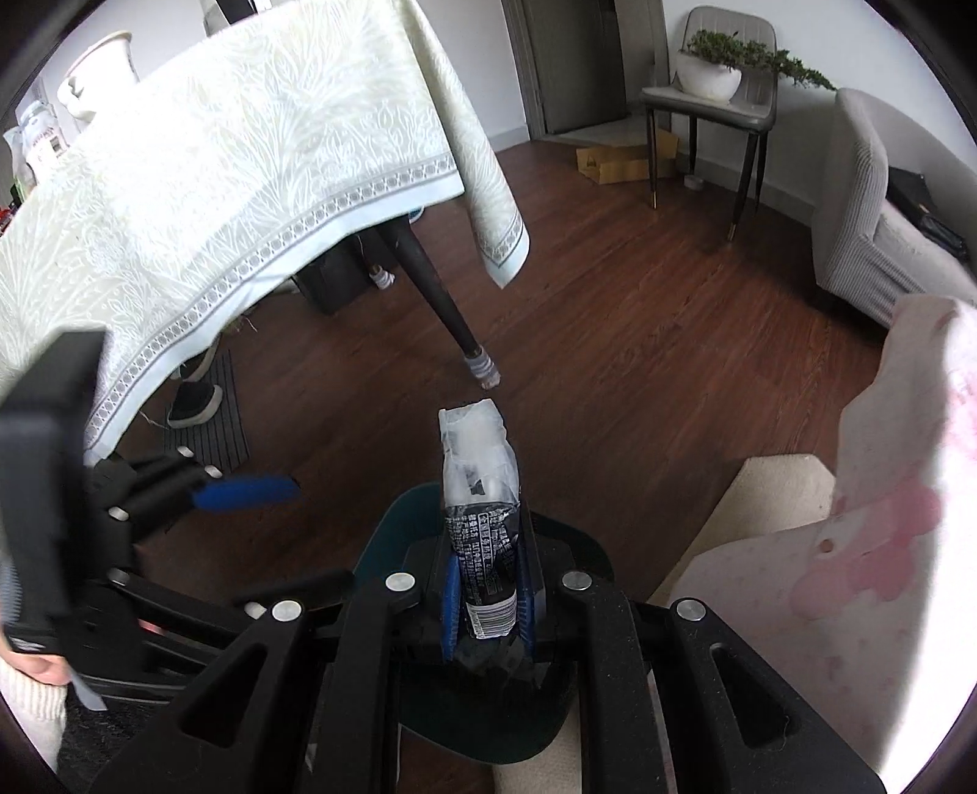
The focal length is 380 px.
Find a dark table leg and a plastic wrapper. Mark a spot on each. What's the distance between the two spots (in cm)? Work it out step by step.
Dark table leg: pixel (395, 233), depth ≈ 48.3 cm
Plastic wrapper: pixel (480, 458), depth ≈ 10.0 cm
Gap in the image plane ≈ 29.8 cm
Depth gap = 48.3 - 10.0 = 38.3 cm
Straight-line distance = √(gap in the image plane² + depth gap²) = √(29.8² + 38.3²) = 48.5 cm
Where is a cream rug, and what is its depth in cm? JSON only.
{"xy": [778, 491], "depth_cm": 49.5}
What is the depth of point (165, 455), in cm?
14.7
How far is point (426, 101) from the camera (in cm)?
27.7
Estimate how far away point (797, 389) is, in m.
0.608
